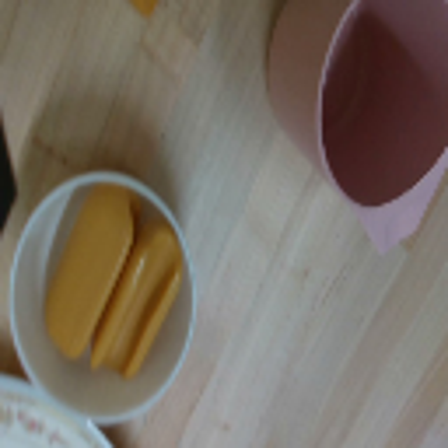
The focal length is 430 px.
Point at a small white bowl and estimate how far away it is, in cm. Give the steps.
Pixel: (103, 397)
Opposite edges: (12, 297), (194, 297)
Size in pixels = 194 − 12 = 182 px
True size ≈ 10.9 cm
Depth = focal length × true size ÷ size in pixels = 430 × 10.9 ÷ 182 = 25.8 cm
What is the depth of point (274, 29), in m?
0.28
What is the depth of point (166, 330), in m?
0.29
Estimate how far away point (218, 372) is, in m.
0.34
